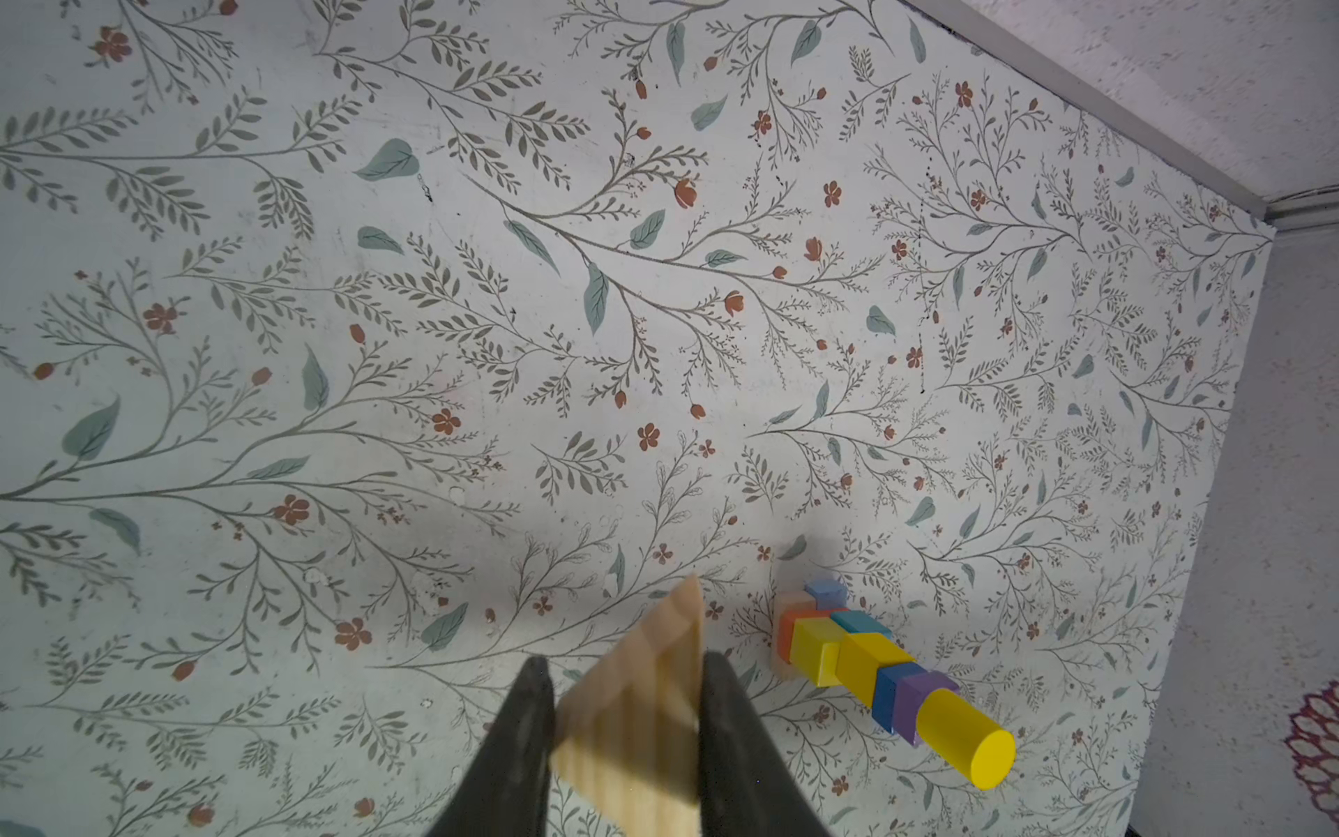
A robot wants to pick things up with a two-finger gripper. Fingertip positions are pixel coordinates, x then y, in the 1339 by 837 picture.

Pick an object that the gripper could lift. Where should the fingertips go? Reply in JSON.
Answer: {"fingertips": [[925, 658], [944, 771]]}

